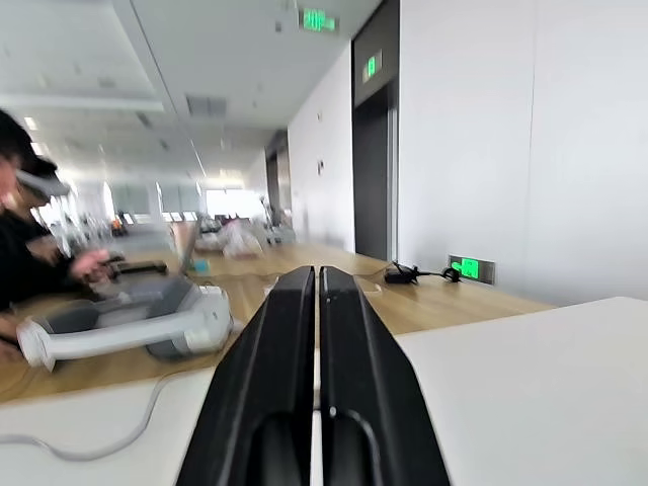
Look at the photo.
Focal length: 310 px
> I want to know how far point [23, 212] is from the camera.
Roughly 90.0 cm.
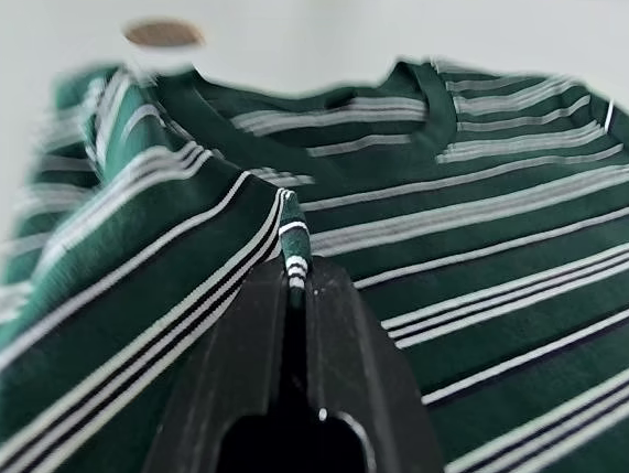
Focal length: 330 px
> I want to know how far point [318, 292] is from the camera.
Roughly 7.4 cm.
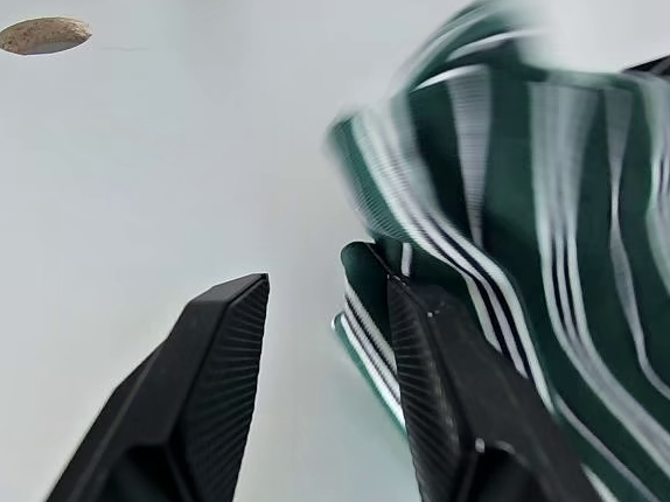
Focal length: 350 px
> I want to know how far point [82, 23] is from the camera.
Roughly 22.8 cm.
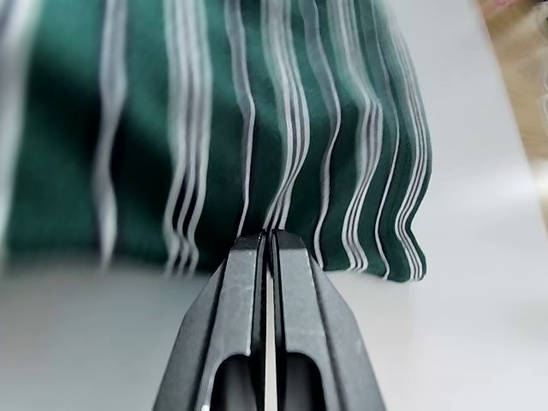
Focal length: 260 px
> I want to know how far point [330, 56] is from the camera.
Roughly 12.3 cm.
